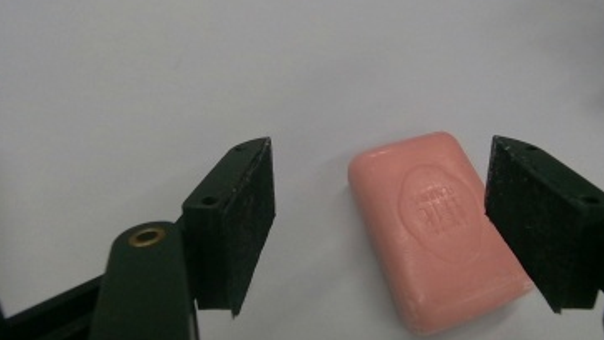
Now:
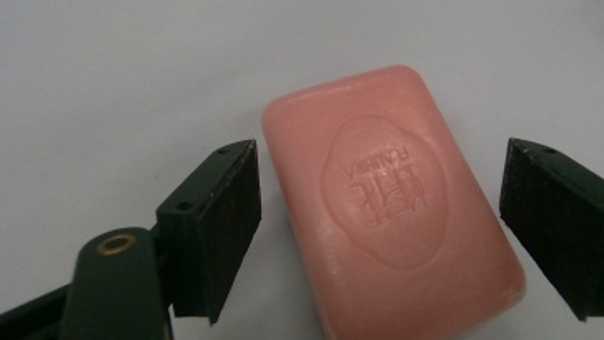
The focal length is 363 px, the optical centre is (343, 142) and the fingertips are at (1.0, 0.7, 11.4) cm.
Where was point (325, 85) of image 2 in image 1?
[393, 144]
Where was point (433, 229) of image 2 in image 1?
[473, 238]
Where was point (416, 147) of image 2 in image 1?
[458, 186]
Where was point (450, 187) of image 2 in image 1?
[482, 212]
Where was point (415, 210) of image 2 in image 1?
[460, 226]
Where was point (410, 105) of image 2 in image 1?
[451, 158]
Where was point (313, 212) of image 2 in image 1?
[394, 226]
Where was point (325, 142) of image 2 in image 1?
[397, 181]
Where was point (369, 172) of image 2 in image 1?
[428, 201]
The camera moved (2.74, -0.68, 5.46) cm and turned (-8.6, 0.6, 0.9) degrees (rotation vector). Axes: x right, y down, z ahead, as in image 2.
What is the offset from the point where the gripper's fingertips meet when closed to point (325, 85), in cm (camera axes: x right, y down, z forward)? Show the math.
Match in image 1: (393, 144)
Lens distortion: small
Without the rotation = (393, 144) rotated by (8.6, -0.6, -0.9) degrees = (389, 88)
Parallax in x = 389 − 325 = 64 px
Pixels from centre = 389 − 343 = 46 px
Depth = (focal length × move right − pixels from centre × move ahead) ÷ parallax = (363 × 2.74 − 46 × 5.46) ÷ 64 = (994.62 − 251.16) ÷ 64 = 743.46 ÷ 64 = 11.6 cm
Right of the camera = (x − centre x) × depth ÷ focal length = (325 − 343) × 11.6 ÷ 363 = -0.6 cm
Down from the camera = (y − centre y) × depth ÷ focal length = (85 − 142) × 11.6 ÷ 363 = -1.8 cm
Offset = (right, down, depth) − fingertips = (-0.6, -1.8, 11.6) − (1.0, 0.7, 11.4) = (-1.6, -2.5, 0.2) cm
If I closed now, would that point be between the fingertips? no
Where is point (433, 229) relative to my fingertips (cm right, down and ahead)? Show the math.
Match in image 1: (473, 238)
Lens distortion: small
Without the rotation = (473, 238) rotated by (8.6, -0.6, -0.9) degrees = (466, 179)
Parallax in y = 179 − 229 = -50 px
Pixels from centre = 179 − 142 = 37 px
Depth = (focal length × move down − pixels from centre × move ahead) ÷ parallax = (363 × (-0.68) − 37 × 5.46) ÷ (-50) = (-246.84 − 202.02) ÷ (-50) = -448.86 ÷ (-50) = 9.0 cm
Right of the camera = (x − centre x) × depth ÷ focal length = (433 − 343) × 9.0 ÷ 363 = 2.2 cm
Down from the camera = (y − centre y) × depth ÷ focal length = (229 − 142) × 9.0 ÷ 363 = 2.2 cm
Offset = (right, down, depth) − fingertips = (2.2, 2.2, 9.0) − (1.0, 0.7, 11.4) = (1.2, 1.5, -2.4) cm
If I closed now, would that point be between the fingertips? maybe
